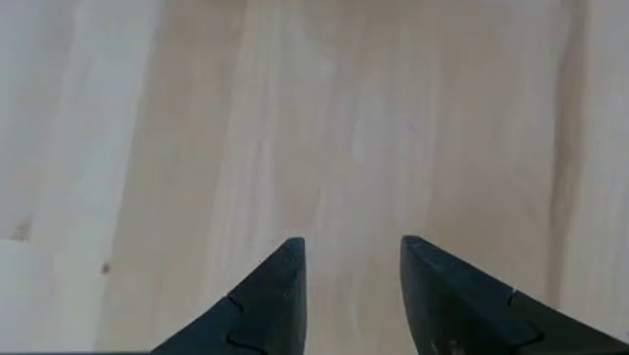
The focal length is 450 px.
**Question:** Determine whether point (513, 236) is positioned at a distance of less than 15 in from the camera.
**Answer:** yes

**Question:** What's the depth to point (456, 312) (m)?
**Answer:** around 0.075 m

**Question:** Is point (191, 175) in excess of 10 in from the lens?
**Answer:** no

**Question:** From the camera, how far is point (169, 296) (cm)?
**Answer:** around 19.5 cm

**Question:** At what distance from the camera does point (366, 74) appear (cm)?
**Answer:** around 19.6 cm

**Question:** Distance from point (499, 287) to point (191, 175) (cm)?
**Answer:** around 15.4 cm

